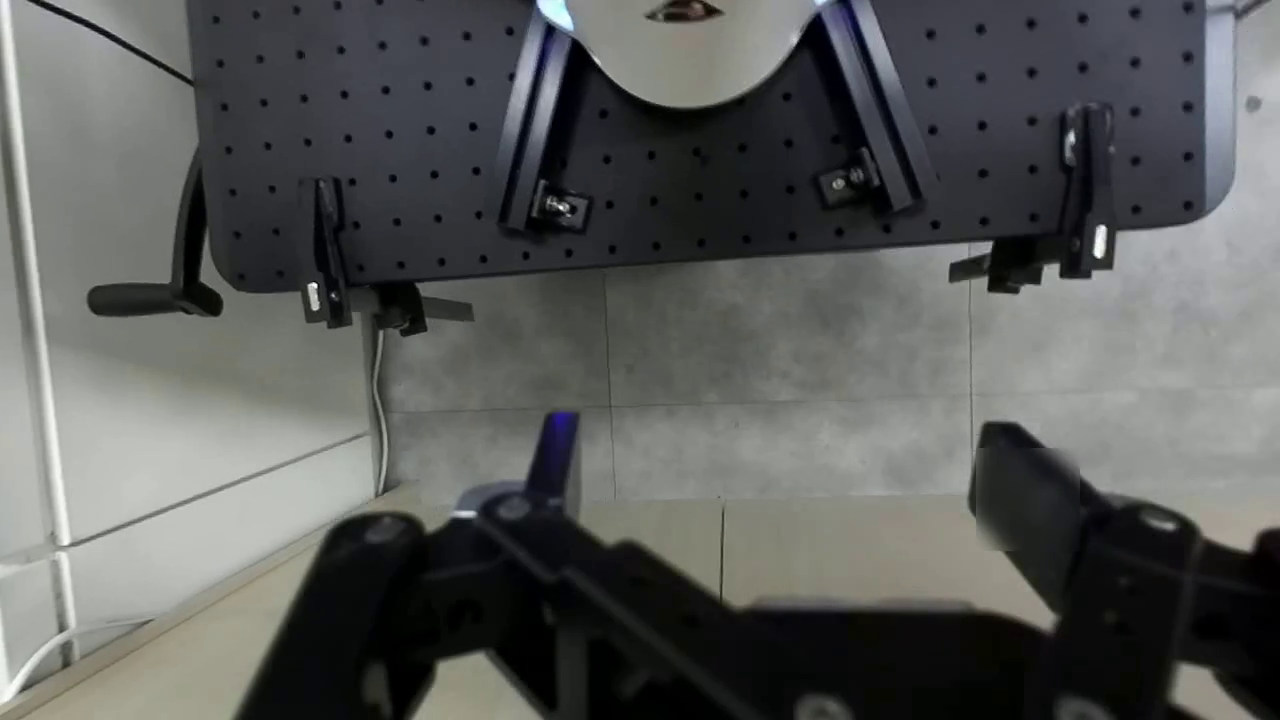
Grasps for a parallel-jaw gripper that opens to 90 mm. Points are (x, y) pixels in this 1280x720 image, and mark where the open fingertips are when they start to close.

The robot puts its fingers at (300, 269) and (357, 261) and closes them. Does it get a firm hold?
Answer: Yes

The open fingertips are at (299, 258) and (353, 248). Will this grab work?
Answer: Yes

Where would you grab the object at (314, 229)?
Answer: [[288, 262], [366, 257]]

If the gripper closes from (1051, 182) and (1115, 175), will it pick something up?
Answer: Yes

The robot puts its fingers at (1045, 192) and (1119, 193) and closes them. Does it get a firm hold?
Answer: Yes

